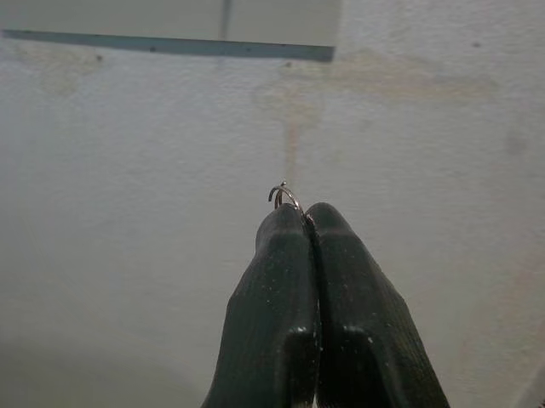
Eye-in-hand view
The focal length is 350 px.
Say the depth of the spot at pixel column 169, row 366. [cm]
The distance from the camera to the spot at pixel column 169, row 366 is 51.5 centimeters.
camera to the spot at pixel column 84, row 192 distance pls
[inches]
Seen from the camera, the spot at pixel column 84, row 192 lies at a depth of 15.2 inches.
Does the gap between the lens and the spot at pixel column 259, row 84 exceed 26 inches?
no
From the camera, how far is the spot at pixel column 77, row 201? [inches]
The spot at pixel column 77, row 201 sits 15.5 inches from the camera.
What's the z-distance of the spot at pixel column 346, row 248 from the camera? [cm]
Looking through the camera, the spot at pixel column 346, row 248 is about 7.2 centimeters away.
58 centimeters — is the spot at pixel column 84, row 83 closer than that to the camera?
yes
